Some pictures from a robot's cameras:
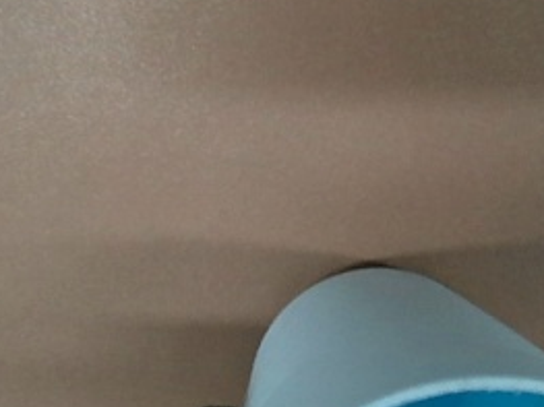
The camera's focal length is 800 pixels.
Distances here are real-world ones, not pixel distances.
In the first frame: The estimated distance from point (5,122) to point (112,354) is 62 millimeters.
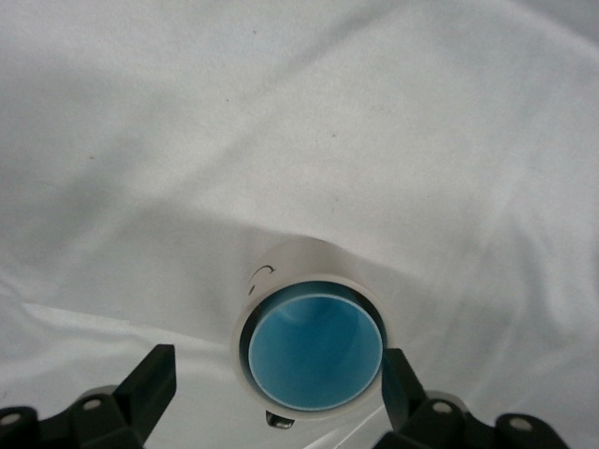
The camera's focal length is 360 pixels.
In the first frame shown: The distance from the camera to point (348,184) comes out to 186 millimeters.
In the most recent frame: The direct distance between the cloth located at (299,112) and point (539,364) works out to 302 millimeters.
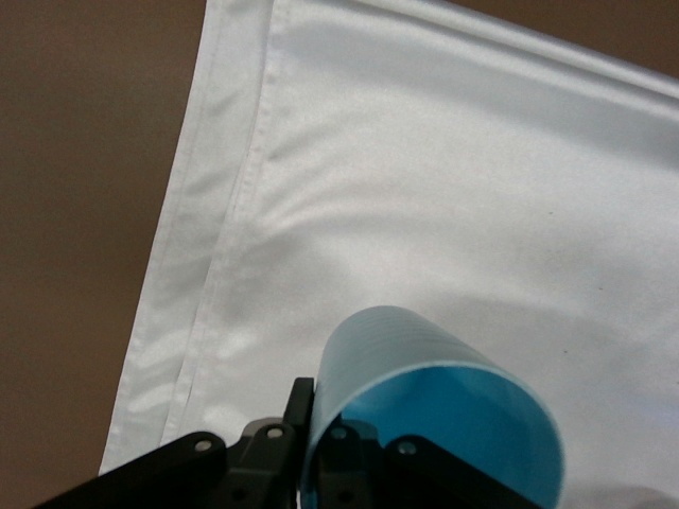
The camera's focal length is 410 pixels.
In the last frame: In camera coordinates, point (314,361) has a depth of 288 millimeters.
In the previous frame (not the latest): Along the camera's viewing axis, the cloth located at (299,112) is 253 millimeters out.
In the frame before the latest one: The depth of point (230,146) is 256 millimeters.
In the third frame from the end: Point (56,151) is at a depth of 189 millimeters.
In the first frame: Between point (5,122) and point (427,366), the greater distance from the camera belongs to point (5,122).
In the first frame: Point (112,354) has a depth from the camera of 199 millimeters.
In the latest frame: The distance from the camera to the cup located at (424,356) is 123 millimeters.
